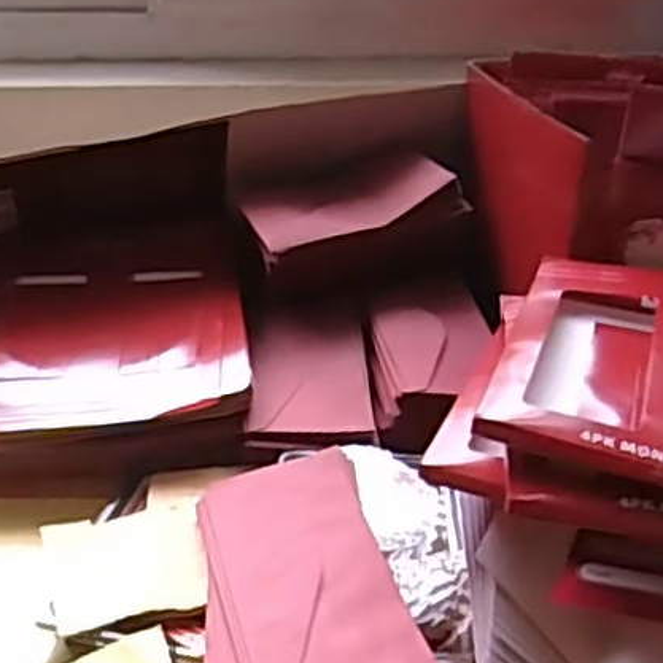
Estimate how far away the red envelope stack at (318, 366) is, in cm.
76.1
